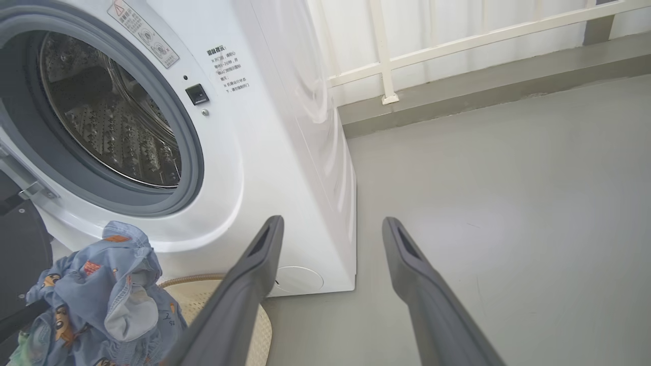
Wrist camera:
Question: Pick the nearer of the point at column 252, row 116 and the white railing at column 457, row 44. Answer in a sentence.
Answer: Between the white railing at column 457, row 44 and the point at column 252, row 116, the nearer to the camera turns out to be the point at column 252, row 116.

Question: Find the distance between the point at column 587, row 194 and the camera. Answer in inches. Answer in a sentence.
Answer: The point at column 587, row 194 sits 20.5 in from the camera.

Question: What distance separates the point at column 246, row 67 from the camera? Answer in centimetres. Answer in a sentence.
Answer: In this image, the depth of the point at column 246, row 67 is roughly 25.9 cm.

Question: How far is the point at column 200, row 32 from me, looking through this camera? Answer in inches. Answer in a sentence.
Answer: In this image, the depth of the point at column 200, row 32 is roughly 9.6 in.

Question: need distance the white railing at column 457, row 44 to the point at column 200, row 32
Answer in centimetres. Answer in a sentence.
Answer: The 3D distance between the white railing at column 457, row 44 and the point at column 200, row 32 comes to 100.2 cm.

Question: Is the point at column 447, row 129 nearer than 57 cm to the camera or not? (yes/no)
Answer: No

